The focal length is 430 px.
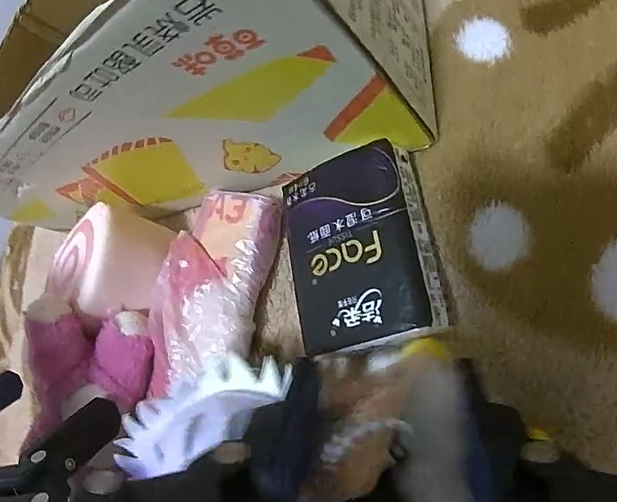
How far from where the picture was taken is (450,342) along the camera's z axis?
0.129 meters

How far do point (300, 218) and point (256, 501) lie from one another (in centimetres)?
9.7

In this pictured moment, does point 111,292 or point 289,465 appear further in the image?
point 111,292

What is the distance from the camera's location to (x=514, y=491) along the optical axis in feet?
0.201

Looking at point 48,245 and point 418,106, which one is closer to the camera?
point 418,106

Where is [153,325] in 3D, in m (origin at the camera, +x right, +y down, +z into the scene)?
(-0.066, 0.030, 0.174)

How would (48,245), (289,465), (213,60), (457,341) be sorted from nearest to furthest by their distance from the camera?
(289,465), (213,60), (457,341), (48,245)

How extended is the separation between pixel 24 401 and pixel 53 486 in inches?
9.05

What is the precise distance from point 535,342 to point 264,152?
110mm

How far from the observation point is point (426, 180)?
0.477 feet

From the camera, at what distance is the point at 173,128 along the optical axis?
0.436ft

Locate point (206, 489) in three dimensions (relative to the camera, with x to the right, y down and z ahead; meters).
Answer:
(-0.020, 0.043, 0.070)

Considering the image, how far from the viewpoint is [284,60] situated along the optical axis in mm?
102

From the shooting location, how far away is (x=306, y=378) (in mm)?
105

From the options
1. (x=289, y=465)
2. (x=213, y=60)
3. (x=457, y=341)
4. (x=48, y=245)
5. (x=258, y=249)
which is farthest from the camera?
(x=48, y=245)

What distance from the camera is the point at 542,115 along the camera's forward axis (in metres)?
0.126

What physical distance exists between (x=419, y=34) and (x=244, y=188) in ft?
0.312

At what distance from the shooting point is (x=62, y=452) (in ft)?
0.439

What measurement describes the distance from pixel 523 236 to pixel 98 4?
0.284 metres

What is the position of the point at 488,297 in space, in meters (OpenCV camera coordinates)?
(0.055, 0.014, 0.125)

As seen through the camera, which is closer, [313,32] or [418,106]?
[313,32]

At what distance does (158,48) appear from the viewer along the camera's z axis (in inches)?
3.65

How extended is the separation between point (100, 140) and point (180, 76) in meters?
0.051
